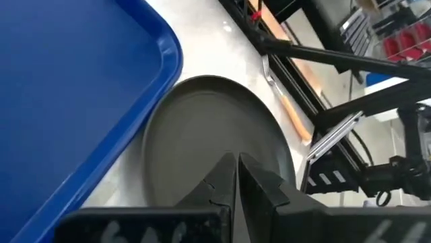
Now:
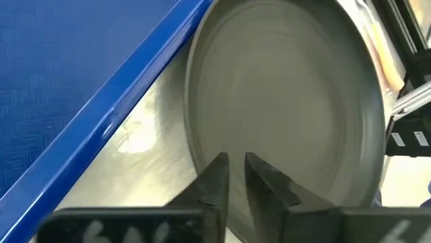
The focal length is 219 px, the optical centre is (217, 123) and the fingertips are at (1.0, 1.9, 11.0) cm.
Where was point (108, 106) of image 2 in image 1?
[85, 177]
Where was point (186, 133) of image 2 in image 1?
[142, 181]
